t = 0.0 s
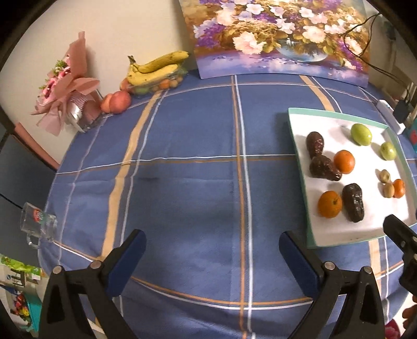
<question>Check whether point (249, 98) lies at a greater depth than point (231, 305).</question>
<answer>yes</answer>
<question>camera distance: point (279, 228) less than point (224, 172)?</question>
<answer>yes</answer>
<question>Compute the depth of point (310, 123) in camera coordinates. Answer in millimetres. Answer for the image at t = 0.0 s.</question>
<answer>around 243 mm</answer>
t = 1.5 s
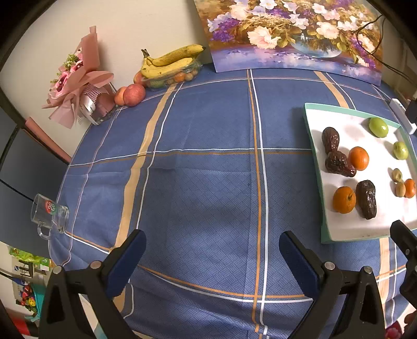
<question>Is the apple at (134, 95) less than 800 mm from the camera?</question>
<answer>yes</answer>
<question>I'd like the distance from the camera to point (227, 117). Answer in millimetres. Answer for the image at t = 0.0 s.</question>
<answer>around 287 mm</answer>
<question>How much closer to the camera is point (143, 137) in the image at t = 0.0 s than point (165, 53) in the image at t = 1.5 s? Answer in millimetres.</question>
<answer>68 mm</answer>
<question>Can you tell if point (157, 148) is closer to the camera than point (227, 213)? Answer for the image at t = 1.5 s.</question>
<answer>no</answer>
